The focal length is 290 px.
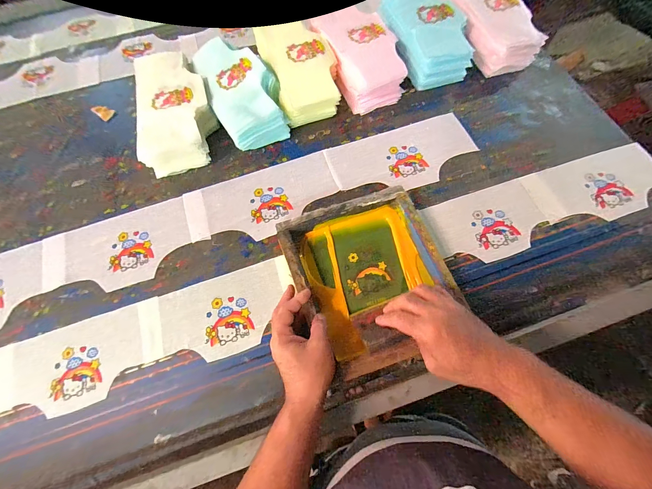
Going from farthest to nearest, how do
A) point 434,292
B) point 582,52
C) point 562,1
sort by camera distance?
1. point 582,52
2. point 562,1
3. point 434,292

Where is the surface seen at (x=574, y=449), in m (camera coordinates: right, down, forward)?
(0.251, 0.207, 0.289)

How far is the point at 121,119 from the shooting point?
0.665 metres

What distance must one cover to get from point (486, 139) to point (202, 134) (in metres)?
0.596

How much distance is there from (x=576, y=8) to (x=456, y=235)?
2018 mm

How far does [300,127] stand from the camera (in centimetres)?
64.4

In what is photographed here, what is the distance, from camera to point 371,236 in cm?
54.0

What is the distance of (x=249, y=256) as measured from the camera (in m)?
0.534

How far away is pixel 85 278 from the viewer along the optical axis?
1.723ft

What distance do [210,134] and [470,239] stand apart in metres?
0.564

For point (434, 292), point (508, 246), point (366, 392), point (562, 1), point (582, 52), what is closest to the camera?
point (434, 292)

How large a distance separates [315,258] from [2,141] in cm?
75.9

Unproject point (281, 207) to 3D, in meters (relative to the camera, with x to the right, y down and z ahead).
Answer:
(-0.089, -0.074, 0.569)

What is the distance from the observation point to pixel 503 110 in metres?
0.647

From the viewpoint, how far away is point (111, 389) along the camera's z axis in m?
0.457

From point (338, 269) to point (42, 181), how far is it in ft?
2.128

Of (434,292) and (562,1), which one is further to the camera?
(562,1)

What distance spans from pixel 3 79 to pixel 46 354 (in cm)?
74.9

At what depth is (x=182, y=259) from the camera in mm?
538

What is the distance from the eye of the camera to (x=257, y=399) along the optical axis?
1.526 feet

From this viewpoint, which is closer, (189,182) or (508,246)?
(508,246)

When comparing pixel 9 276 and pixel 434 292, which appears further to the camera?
pixel 9 276

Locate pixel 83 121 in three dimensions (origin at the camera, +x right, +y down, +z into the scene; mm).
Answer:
(-562, -285, 664)
